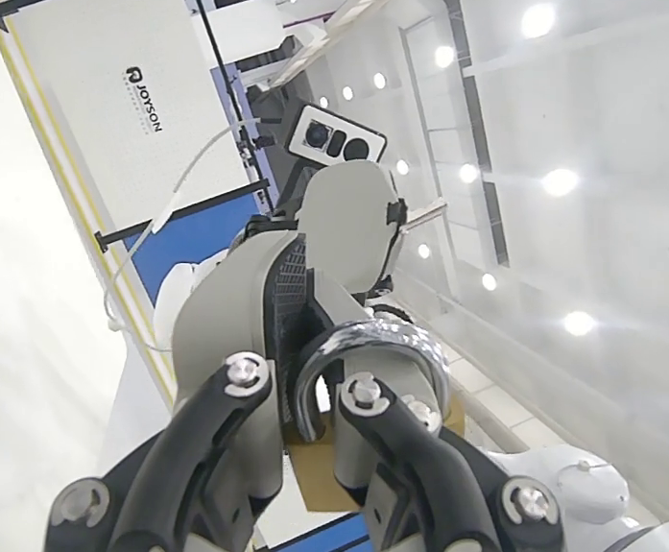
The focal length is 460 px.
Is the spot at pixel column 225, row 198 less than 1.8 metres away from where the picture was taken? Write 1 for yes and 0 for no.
0
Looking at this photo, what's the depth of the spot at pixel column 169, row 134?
Depth: 2.76 metres.
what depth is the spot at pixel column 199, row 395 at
It's roughly 0.08 metres from the lens.
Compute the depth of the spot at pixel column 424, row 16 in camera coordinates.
Somewhere near 8.47 metres.
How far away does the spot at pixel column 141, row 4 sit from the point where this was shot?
2.46 metres or so.
